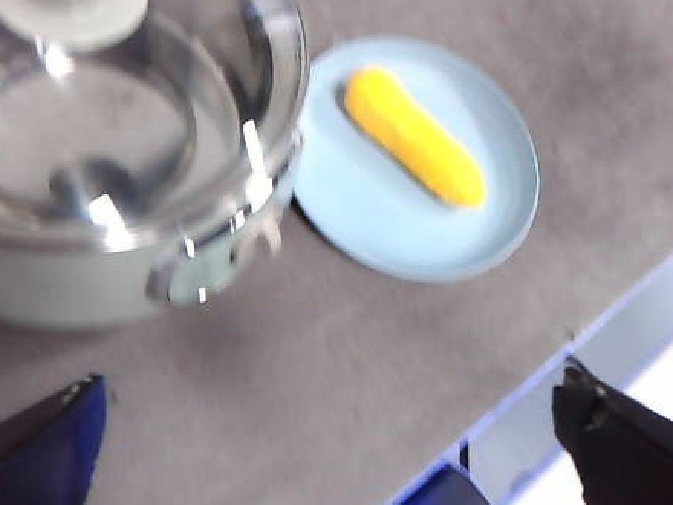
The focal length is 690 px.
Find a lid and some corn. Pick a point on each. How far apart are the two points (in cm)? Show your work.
Lid: at (63, 69), depth ~ 44.6 cm
Corn: at (413, 135), depth ~ 50.5 cm
Difference in the image plane ~ 23.3 cm
Depth difference = 50.5 - 44.6 = 5.9 cm
Distance = sqrt(difference in the image plane**2 + depth difference**2) = sqrt(23.3**2 + 5.9**2) = 24.0 cm
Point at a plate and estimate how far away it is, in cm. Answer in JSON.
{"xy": [360, 213], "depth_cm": 49.8}
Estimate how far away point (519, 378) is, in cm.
48.3
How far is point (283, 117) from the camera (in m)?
0.359
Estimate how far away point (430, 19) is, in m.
0.590
